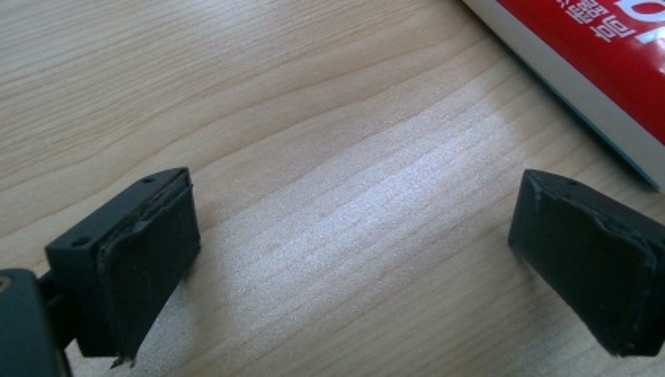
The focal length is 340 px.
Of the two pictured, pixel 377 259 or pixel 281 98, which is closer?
pixel 377 259

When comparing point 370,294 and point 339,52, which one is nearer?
point 370,294

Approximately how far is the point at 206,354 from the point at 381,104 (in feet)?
0.309

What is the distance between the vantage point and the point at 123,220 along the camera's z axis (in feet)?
0.206

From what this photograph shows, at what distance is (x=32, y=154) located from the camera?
0.359 ft

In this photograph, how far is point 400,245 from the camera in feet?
0.331

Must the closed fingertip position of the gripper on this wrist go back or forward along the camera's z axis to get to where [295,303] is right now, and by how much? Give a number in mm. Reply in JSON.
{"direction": "back", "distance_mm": 18}

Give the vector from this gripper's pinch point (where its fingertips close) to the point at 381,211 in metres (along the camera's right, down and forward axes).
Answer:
(0.005, 0.005, -0.007)

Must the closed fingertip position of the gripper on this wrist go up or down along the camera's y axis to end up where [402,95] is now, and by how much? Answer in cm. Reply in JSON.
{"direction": "up", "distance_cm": 3.5}

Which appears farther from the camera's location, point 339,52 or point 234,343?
point 339,52

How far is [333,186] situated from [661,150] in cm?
9.1

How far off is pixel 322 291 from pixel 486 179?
63 millimetres

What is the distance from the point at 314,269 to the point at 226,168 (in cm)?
4.3

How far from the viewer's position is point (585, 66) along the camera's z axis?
0.102 m

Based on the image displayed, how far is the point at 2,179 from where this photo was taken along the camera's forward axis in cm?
10.6

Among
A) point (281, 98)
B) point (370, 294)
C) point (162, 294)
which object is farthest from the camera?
point (281, 98)

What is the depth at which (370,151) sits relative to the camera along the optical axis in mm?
113

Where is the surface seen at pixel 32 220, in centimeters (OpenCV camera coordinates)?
(-9.0, 1.0, 10.2)

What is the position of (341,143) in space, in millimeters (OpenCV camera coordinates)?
(3, -15, 113)

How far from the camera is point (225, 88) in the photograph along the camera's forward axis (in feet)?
0.397

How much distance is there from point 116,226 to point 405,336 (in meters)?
0.074

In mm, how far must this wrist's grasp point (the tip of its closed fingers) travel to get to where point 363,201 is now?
6

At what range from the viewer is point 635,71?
94mm

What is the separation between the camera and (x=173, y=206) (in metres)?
0.076

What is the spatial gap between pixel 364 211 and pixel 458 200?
3.0 centimetres

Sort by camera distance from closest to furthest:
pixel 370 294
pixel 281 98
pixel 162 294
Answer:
pixel 162 294
pixel 370 294
pixel 281 98

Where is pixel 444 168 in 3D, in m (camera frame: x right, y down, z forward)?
(0.036, -0.006, 0.111)
